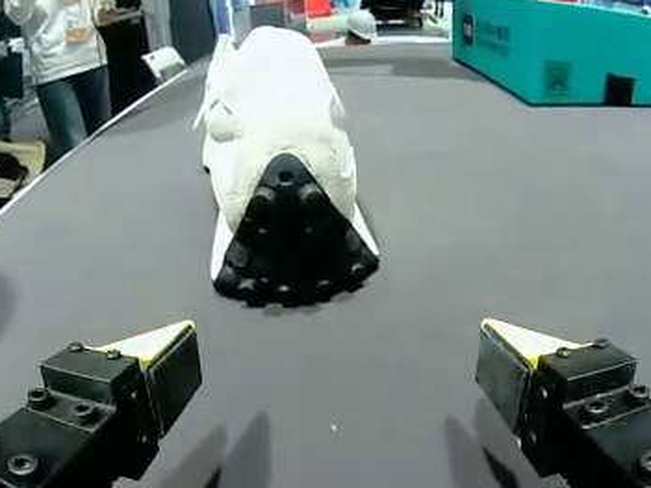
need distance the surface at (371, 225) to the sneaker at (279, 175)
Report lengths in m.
0.107 meters

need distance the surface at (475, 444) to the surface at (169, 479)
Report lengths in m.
0.114 meters

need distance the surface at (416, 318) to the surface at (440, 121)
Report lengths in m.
0.291 meters

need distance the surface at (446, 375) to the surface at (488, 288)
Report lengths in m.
0.061 meters

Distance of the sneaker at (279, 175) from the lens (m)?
0.158 meters

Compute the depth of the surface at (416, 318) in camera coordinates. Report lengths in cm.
18.4 centimeters

